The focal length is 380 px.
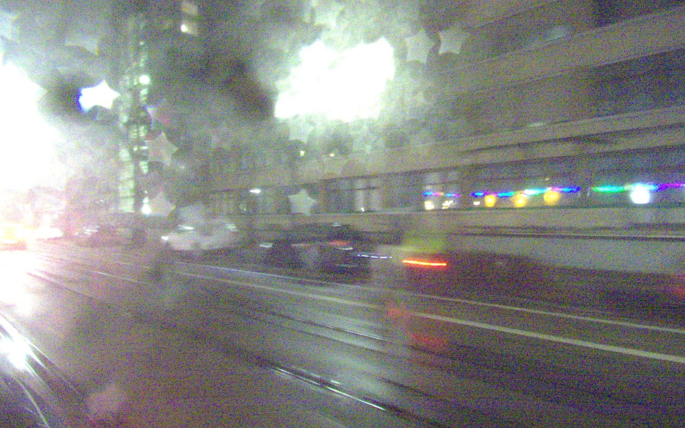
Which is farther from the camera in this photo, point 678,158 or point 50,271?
point 678,158

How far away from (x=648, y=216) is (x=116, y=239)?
29685mm

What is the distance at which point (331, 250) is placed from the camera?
10974 millimetres

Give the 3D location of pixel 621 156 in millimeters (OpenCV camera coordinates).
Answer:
(13089, -2612, 18115)

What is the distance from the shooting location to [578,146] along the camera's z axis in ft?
61.9

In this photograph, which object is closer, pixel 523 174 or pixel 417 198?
pixel 523 174

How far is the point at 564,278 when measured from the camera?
27.2ft

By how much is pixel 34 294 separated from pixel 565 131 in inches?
860

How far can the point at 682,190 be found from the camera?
665 inches

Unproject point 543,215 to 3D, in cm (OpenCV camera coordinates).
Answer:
(1042, 7, 1989)

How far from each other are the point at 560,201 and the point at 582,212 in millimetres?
1253

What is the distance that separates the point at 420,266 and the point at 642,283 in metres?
5.51

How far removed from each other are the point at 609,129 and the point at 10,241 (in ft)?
103

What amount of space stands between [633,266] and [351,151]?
24615 millimetres

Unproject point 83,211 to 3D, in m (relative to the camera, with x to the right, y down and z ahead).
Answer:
(-47.29, -0.53, 67.68)

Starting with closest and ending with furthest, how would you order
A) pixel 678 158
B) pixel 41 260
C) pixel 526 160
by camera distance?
pixel 41 260 → pixel 678 158 → pixel 526 160

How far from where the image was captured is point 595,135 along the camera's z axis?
18.5 meters

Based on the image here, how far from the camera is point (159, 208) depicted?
37.8 metres

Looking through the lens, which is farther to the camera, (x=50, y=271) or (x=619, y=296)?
(x=50, y=271)

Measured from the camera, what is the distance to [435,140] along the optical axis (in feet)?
79.6

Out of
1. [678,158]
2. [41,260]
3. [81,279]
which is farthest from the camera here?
[678,158]

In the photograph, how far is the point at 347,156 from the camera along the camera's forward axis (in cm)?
2820

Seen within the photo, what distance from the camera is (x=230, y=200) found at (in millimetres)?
38195
